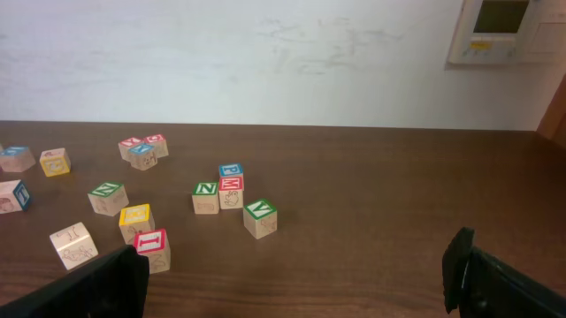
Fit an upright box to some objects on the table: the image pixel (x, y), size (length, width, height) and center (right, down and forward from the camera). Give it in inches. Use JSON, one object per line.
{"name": "wooden letter block", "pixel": [260, 216], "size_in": [1.2, 1.1, 1.3], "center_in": [-1.1, 2.9, 13.4]}

